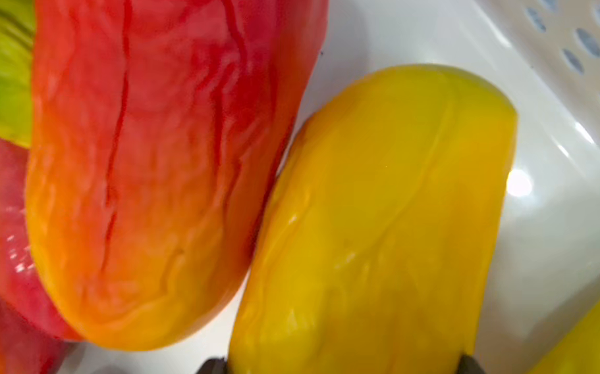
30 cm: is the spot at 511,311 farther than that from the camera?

nope

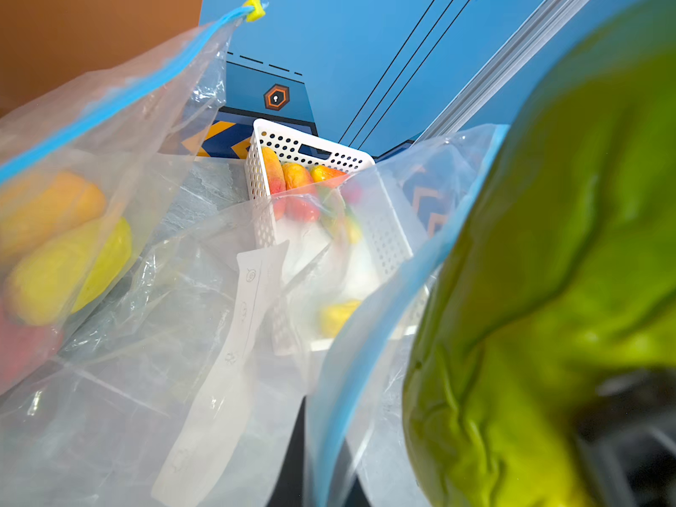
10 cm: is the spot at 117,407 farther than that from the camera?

yep

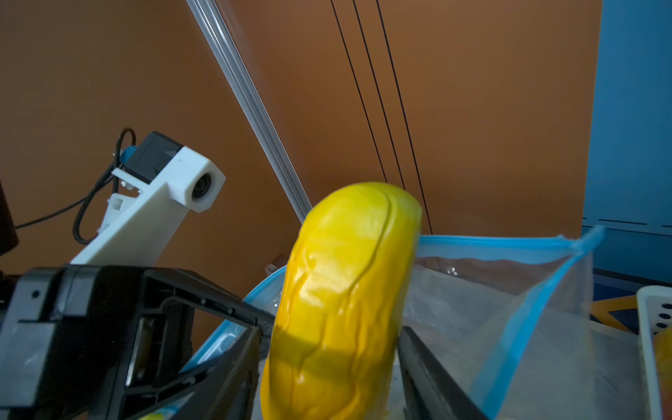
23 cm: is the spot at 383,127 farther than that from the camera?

yep

